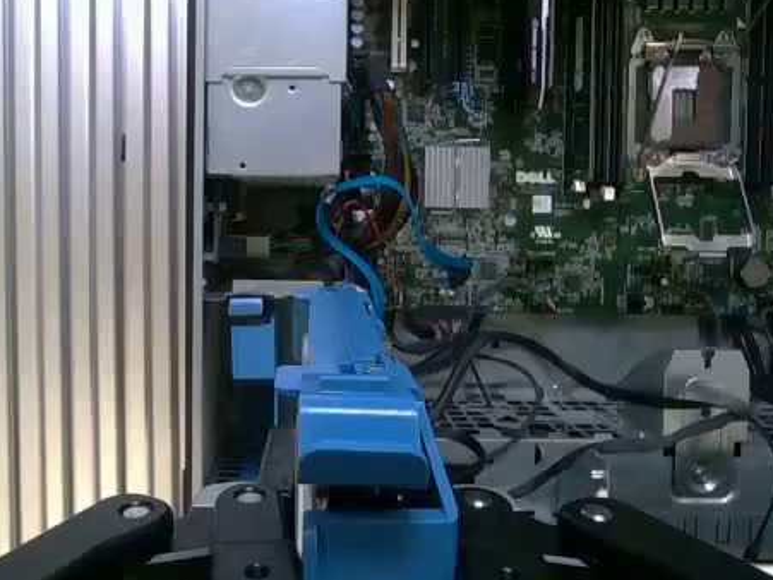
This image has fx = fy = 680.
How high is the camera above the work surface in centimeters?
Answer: 48.1 cm
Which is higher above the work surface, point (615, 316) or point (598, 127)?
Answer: Point (598, 127)
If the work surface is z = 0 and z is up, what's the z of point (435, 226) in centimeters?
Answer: 1.8 cm
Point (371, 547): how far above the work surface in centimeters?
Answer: 38.2 cm
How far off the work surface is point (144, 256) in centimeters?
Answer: 0.0 cm
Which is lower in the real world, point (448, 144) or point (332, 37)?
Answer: Point (448, 144)
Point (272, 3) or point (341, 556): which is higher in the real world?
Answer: Point (341, 556)
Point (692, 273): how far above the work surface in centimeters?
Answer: 1.6 cm
